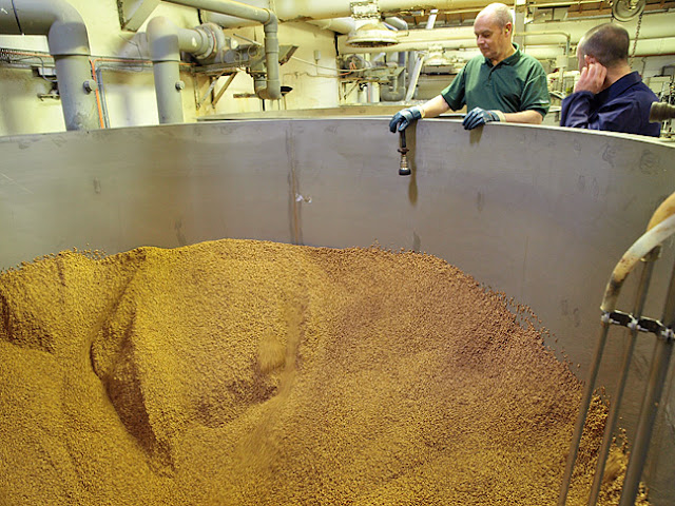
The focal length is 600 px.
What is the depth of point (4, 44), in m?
4.796
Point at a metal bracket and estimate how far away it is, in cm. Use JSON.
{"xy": [638, 324], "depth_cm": 169.0}
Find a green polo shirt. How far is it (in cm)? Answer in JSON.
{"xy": [500, 85], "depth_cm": 327.4}
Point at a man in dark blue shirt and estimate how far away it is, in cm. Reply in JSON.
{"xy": [609, 86], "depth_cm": 280.4}
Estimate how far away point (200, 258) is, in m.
3.436
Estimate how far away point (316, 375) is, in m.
2.949
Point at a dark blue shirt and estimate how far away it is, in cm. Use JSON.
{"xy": [613, 108], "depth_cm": 272.3}
